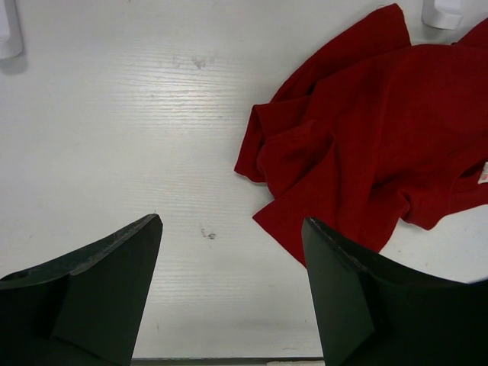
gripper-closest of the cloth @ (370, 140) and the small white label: The cloth
